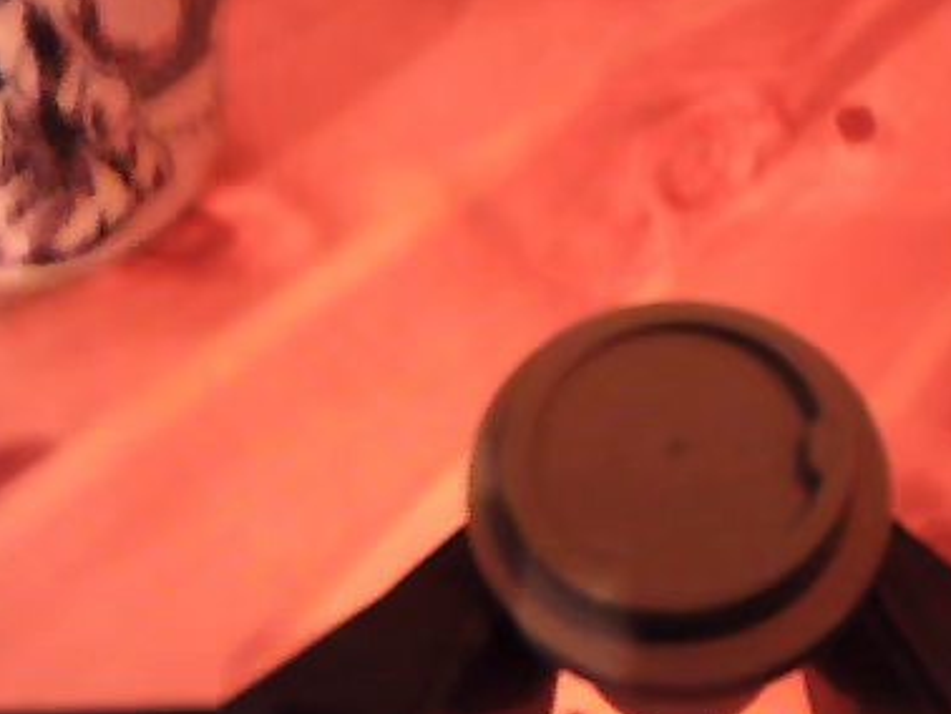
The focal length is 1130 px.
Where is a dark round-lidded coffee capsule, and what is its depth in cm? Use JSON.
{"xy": [678, 488], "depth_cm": 8.7}
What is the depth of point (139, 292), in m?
0.202
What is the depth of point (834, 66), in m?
0.274
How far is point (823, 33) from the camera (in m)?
0.281
